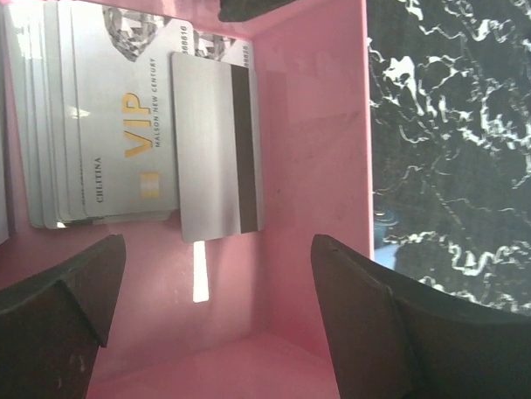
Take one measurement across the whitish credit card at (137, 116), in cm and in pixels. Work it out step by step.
Real size ≈ 8.4 cm
Opposite edges: (131, 11), (143, 211)
Size in the image = √((143 - 131)² + (211 - 11)²) = 200 px
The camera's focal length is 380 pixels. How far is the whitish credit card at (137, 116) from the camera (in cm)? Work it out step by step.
Depth = focal length · real size / size in the image = 380 · 8.4 / 200 = 16.0 cm
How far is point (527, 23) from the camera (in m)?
0.401
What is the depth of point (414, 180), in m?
0.298
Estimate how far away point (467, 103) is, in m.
0.340
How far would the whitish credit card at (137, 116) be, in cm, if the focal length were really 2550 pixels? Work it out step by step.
Depth = focal length · real size / size in the image = 2550 · 8.4 / 200 = 107.1 cm
